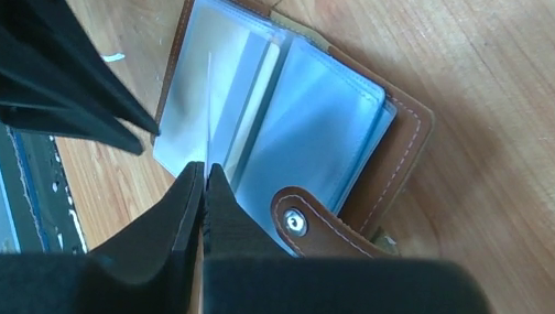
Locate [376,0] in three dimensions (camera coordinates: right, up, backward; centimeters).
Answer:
(3.7, 6.0, -18.1)

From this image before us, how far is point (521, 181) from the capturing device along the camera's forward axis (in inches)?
6.23

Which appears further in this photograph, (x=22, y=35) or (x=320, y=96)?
(x=22, y=35)

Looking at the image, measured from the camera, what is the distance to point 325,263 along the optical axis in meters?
0.035

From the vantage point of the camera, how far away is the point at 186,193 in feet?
0.372

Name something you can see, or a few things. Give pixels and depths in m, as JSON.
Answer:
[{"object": "sleeves", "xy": [209, 104], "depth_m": 0.227}]

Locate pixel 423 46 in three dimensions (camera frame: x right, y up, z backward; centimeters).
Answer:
(5.1, 4.0, -17.2)

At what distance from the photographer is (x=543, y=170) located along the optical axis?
0.505 feet

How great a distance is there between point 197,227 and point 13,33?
164 millimetres

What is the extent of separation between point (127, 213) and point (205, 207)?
222 millimetres

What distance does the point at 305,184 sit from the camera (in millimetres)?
181

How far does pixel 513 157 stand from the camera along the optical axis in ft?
0.520

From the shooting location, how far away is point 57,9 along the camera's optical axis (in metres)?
0.200

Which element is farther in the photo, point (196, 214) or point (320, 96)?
point (320, 96)

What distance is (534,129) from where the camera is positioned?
15.4 cm

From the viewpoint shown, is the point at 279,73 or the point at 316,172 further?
the point at 279,73

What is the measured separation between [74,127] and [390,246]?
0.161 m

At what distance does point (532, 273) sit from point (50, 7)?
0.211 m
